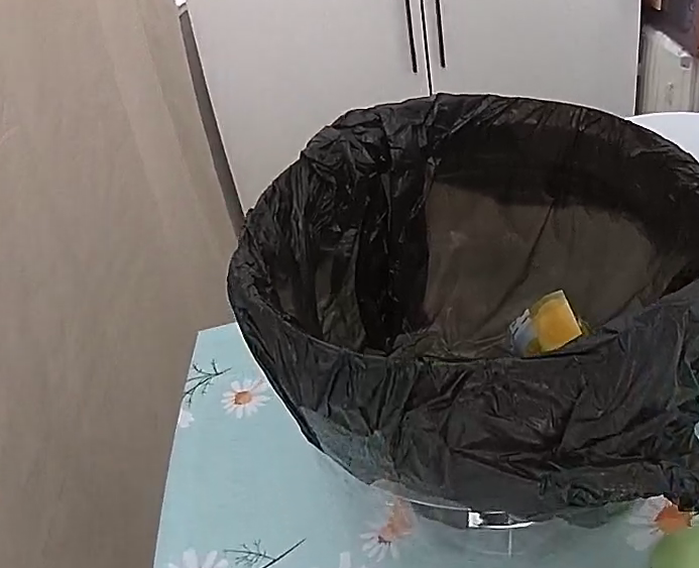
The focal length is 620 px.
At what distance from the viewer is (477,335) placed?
1.470 feet

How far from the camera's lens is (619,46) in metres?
1.30

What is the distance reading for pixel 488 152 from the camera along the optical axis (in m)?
0.39

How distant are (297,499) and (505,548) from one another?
0.468 feet

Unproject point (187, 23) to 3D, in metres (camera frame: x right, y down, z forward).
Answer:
(-0.393, -0.603, 1.309)

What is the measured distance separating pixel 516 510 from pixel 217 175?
4.662 feet

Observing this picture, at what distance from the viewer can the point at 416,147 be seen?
1.252ft

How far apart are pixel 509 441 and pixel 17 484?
1.705ft

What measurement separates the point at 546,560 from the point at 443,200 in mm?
240

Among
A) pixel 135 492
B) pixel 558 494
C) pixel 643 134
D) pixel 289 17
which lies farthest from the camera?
pixel 289 17

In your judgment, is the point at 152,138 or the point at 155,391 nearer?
the point at 155,391

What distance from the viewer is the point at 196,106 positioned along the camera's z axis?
1.34m

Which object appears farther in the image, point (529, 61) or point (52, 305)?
point (529, 61)

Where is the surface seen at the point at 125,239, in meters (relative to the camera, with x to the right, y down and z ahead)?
(-0.335, -0.079, 0.889)

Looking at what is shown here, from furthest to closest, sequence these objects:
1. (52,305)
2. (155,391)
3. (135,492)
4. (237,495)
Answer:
(155,391), (135,492), (52,305), (237,495)

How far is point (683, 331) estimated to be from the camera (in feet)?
0.66

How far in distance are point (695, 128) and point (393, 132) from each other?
417 mm

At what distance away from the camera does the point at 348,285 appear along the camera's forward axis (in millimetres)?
403

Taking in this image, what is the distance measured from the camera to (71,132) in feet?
2.47

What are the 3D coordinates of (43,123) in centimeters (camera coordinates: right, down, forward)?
(-38.3, -21.4, 68.8)

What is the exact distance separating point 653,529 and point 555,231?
206mm

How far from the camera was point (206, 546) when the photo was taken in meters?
0.38

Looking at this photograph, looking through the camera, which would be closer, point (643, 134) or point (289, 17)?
point (643, 134)
